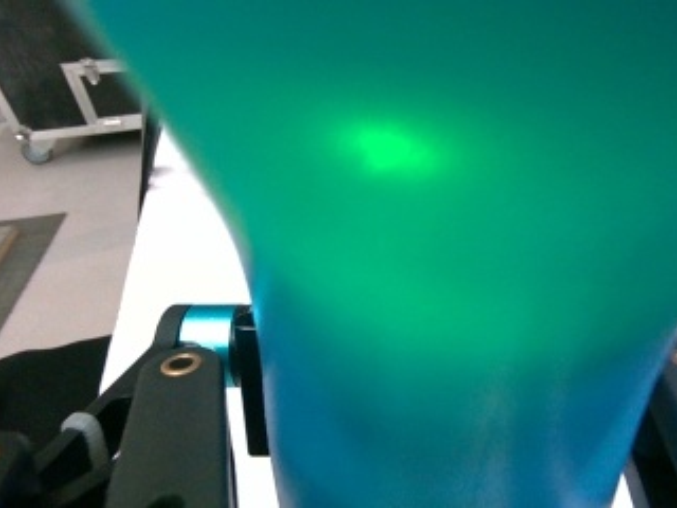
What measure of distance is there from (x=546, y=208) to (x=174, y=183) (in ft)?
0.944

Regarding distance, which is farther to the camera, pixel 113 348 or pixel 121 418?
pixel 113 348

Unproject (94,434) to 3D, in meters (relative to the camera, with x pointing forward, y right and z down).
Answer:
(0.072, -0.038, 0.028)

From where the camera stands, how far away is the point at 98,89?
5.351 ft

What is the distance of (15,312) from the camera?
1232 millimetres

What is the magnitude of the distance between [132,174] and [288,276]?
187.5 centimetres

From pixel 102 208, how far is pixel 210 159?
5.649 feet

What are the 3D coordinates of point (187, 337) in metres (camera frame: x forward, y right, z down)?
(0.088, -0.028, 0.016)

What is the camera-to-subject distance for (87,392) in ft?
0.827

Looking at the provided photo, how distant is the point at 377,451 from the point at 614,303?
35mm

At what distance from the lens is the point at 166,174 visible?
0.309 m

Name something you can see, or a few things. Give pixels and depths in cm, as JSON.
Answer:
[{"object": "bottle", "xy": [462, 212], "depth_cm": 4.5}]

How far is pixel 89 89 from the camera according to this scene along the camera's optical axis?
5.356 feet

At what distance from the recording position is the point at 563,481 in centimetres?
6.2

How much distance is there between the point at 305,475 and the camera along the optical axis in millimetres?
72

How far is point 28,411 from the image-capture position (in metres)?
0.243

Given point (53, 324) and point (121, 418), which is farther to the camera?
point (53, 324)
